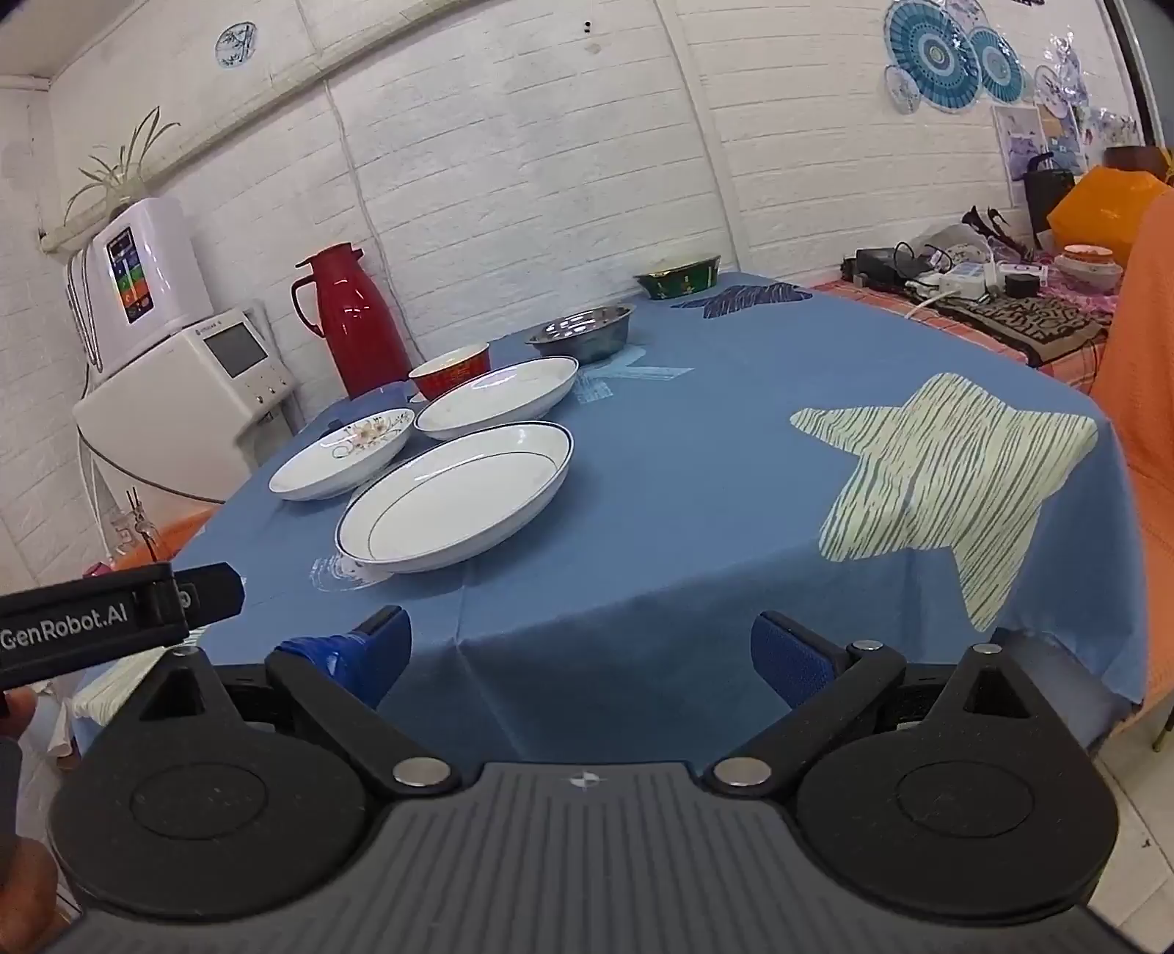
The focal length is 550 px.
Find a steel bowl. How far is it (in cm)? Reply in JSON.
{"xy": [588, 336], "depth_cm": 61.8}
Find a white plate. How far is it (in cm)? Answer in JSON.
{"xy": [467, 494], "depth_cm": 39.5}
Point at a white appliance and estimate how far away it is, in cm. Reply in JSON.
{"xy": [189, 415], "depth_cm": 81.6}
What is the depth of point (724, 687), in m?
0.26
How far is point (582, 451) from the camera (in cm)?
42.4
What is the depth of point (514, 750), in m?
0.28
